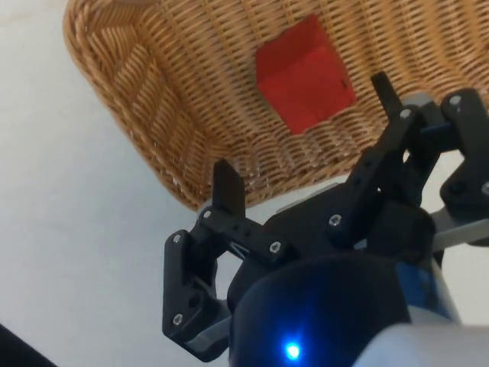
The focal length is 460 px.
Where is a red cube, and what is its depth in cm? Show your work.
Location: (304, 74)
Endpoints: (278, 37), (326, 120)
Apparent size = √((326 - 278)² + (120 - 37)²) = 96 px
Physical size ≈ 7.0 cm
Distance from the camera = focal length × physical size / apparent size = 460 × 7.0 / 96 = 33.5 cm
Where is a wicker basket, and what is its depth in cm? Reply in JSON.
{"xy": [153, 115], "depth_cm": 34.8}
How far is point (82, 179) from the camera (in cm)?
44.0
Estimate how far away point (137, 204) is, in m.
0.46
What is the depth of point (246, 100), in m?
0.37
